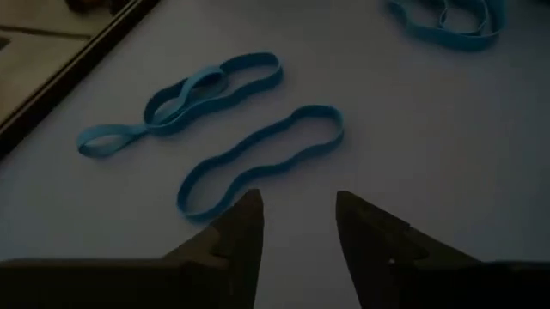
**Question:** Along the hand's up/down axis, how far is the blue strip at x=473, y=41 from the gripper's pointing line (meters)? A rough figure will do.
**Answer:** up 0.07

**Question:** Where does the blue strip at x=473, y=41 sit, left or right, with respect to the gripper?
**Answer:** right

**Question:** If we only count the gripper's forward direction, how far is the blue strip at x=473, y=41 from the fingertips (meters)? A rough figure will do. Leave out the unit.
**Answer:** 0.19

